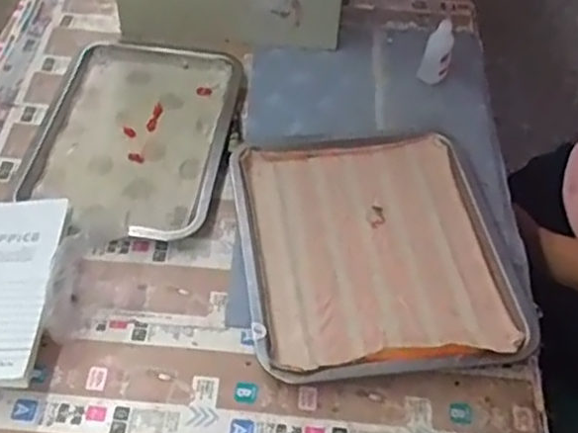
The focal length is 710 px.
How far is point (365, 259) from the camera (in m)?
0.710
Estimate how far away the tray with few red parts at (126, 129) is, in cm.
82.5
